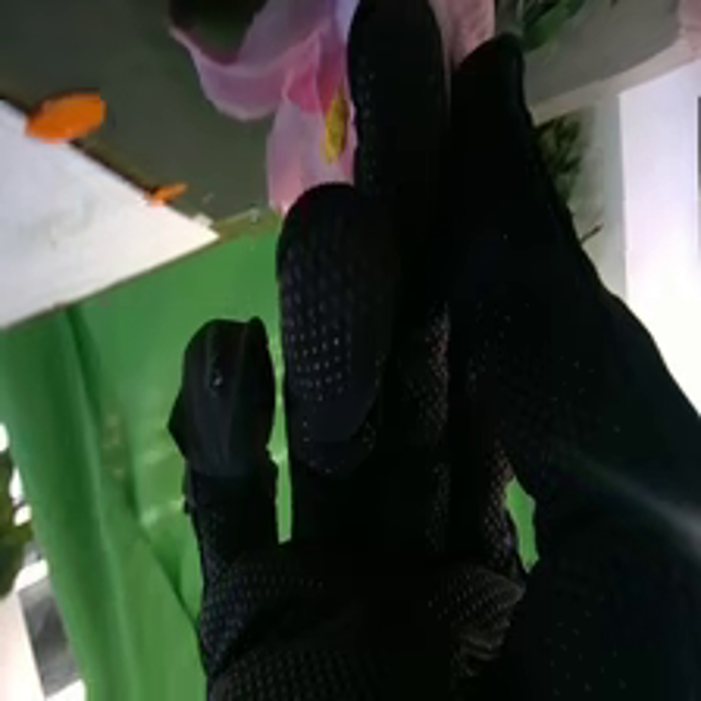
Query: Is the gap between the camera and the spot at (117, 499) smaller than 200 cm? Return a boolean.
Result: true
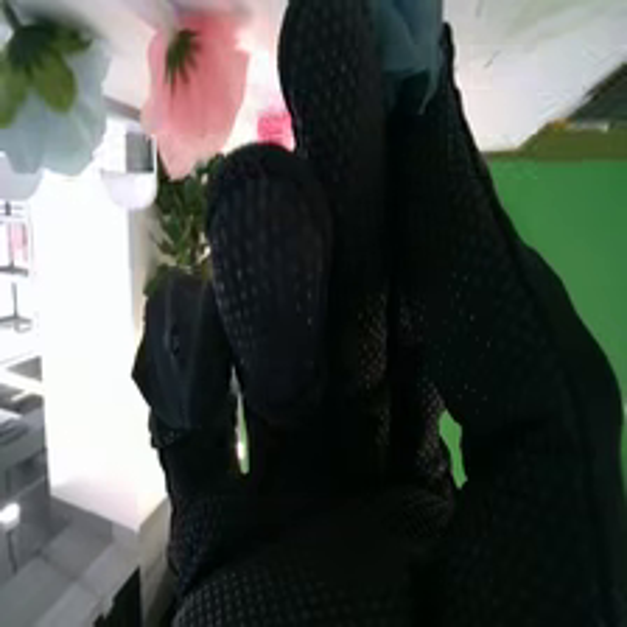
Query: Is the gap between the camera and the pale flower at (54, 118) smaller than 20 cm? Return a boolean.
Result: true
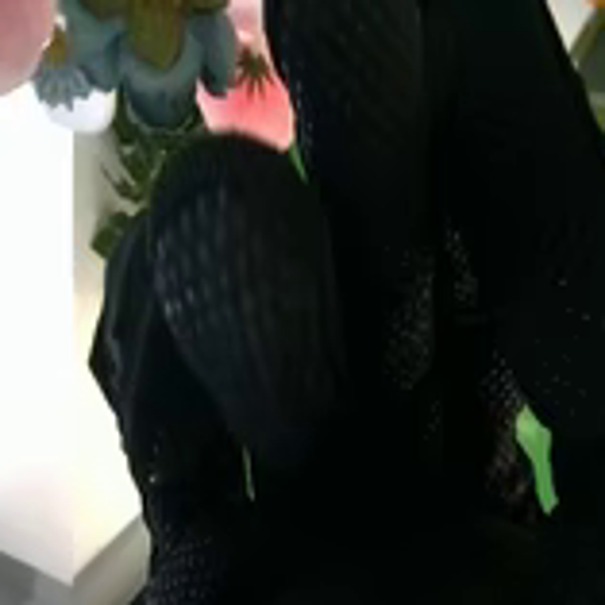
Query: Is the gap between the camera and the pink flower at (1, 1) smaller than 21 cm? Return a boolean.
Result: true
